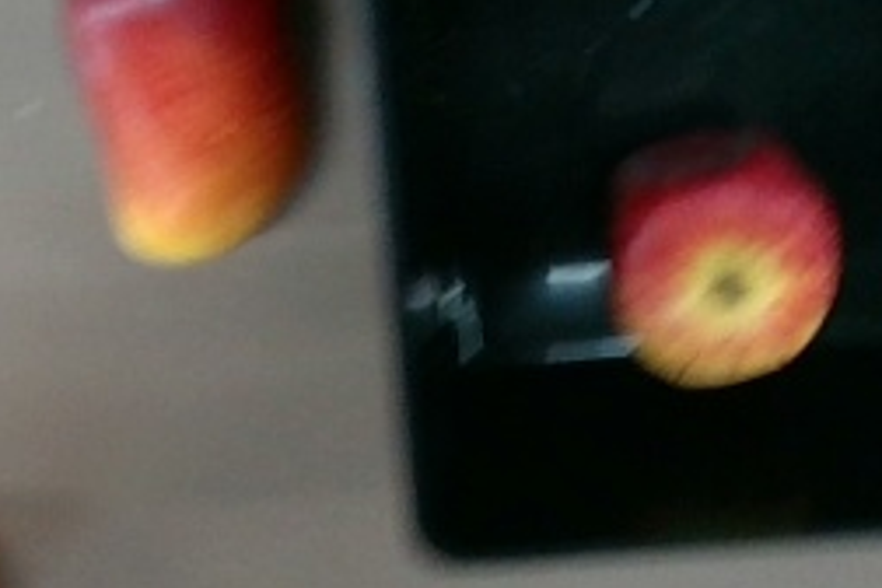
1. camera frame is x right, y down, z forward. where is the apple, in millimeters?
[74, 8, 370]
